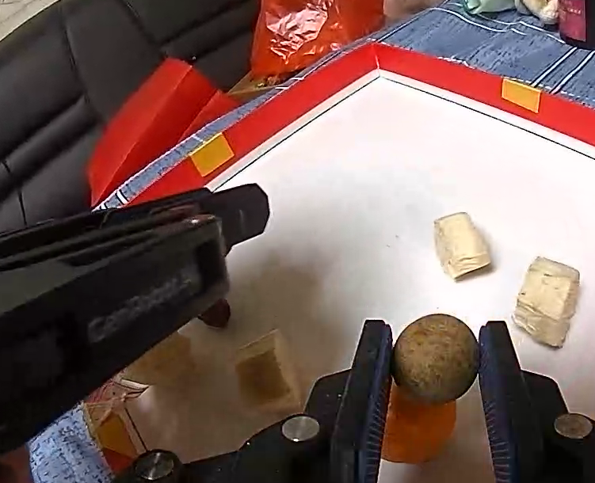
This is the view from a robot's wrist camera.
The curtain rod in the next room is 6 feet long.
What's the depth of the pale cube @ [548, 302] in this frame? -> 14.6 cm
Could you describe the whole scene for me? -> A black gripper holds a round brown object above a white tray with red sides, where several pale blocks and an orange object are lying. The tray rests on blue fabric, and a black sofa and red bags or packaging are visible behind it.
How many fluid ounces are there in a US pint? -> There are 16 US fluid ounces in a US pint.
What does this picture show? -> It shows a black gripper holding a small round brown item over a white, red-edged tray with pale blocks in it.
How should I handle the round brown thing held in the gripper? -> Grip it gently but evenly from both sides so it doesn't get crushed or roll away.
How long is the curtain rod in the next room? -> 6 feet
